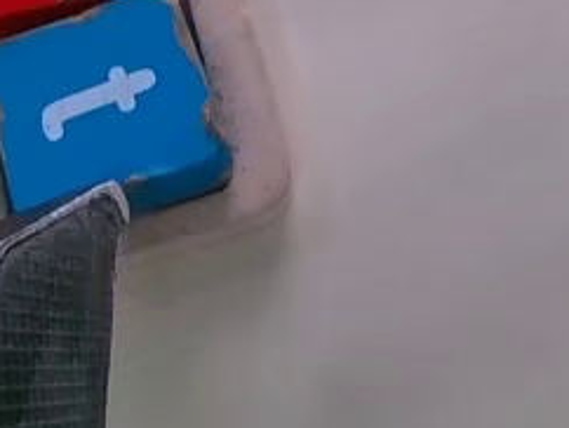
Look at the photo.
Find the true width of the blue block at (97, 92).
=> Around 1.2 in.
